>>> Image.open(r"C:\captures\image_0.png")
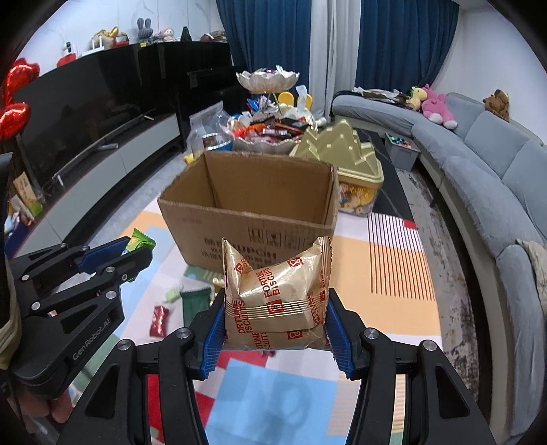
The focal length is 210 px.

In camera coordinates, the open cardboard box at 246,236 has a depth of 25.2 centimeters.
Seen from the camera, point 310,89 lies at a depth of 206.2 centimeters.
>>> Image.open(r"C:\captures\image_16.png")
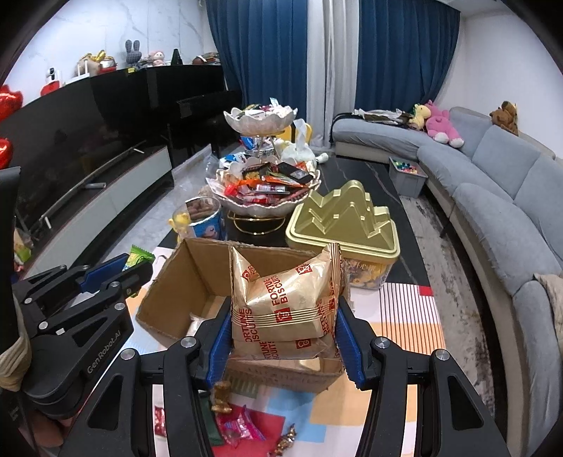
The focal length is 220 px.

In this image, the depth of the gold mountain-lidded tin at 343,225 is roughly 34.8 centimeters.
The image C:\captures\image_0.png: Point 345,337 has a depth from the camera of 7.2 centimeters.
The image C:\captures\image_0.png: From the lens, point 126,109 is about 116.1 centimeters away.
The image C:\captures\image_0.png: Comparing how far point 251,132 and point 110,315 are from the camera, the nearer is point 110,315.
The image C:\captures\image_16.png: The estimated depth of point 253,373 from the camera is 20.5 centimeters.
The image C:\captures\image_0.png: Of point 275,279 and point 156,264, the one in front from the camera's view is point 275,279.
